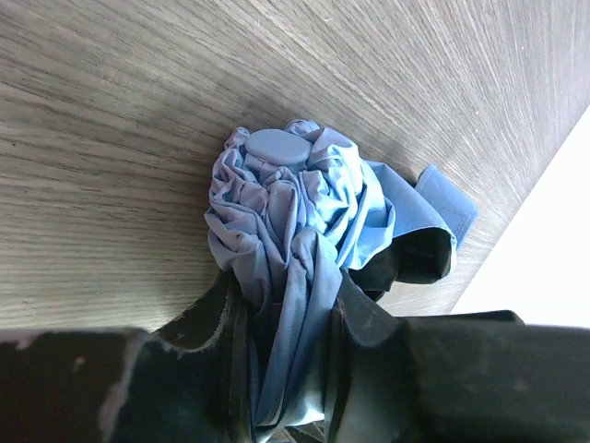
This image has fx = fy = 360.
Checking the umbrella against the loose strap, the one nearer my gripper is the umbrella.
